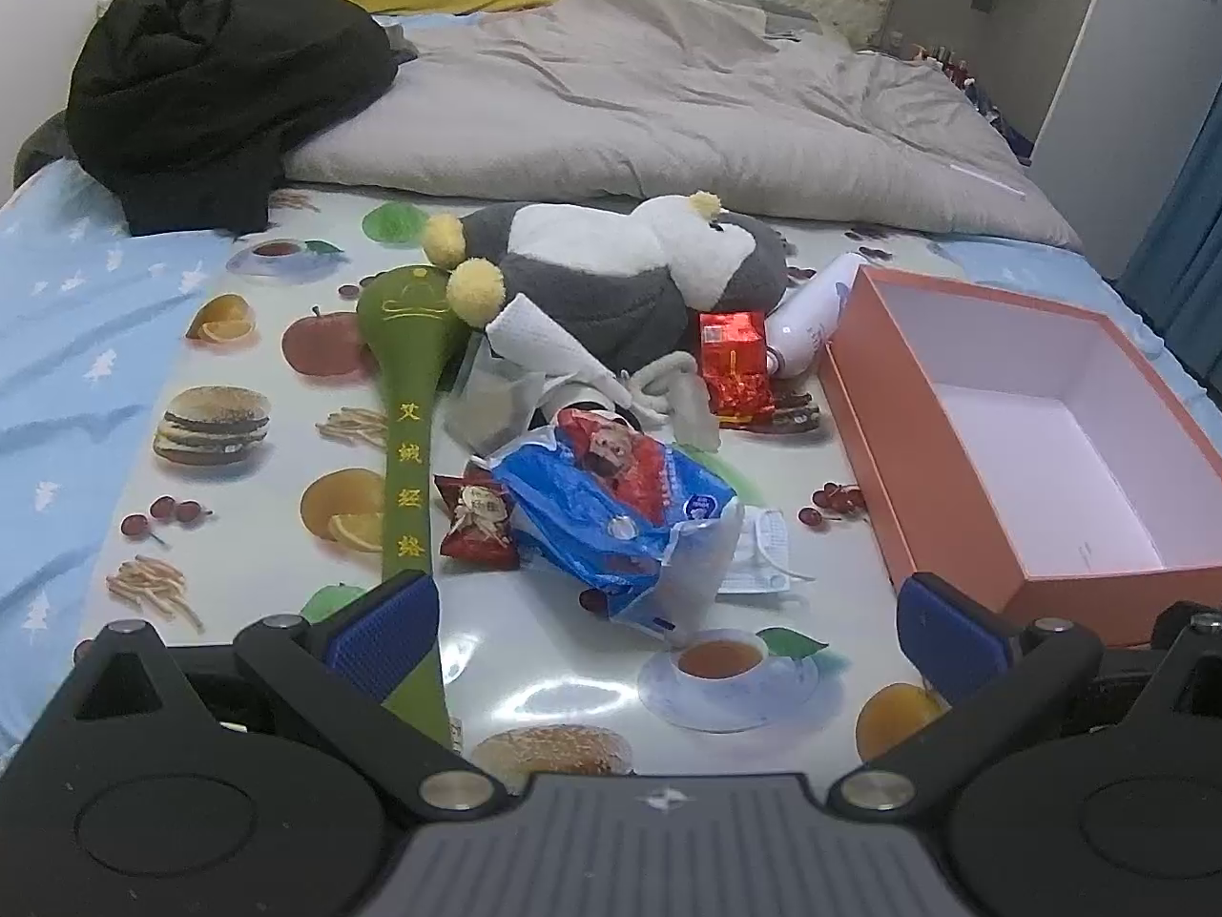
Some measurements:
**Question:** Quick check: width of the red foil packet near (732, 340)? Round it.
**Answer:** That'd be about 6 centimetres.

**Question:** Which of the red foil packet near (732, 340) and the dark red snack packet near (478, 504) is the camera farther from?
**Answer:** That would be the red foil packet.

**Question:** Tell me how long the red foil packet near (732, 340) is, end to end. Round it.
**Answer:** I'd guess 10 centimetres.

